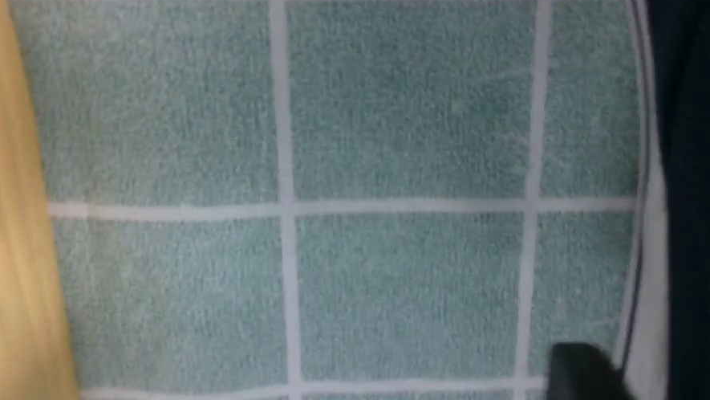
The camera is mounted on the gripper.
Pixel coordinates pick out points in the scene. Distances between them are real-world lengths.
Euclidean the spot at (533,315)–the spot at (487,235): 2.1 cm
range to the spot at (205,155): 13.9 cm
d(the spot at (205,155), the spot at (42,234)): 3.3 cm
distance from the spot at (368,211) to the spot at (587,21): 5.5 cm
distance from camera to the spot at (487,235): 14.6 cm
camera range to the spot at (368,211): 14.4 cm
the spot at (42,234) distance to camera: 13.5 cm
